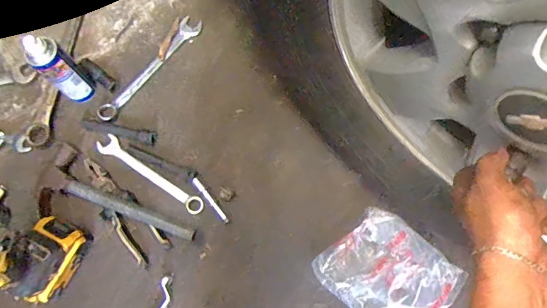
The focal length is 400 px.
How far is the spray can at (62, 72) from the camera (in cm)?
64.5
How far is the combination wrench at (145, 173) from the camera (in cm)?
67.5
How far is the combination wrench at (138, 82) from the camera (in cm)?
73.1
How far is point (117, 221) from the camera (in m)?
0.637
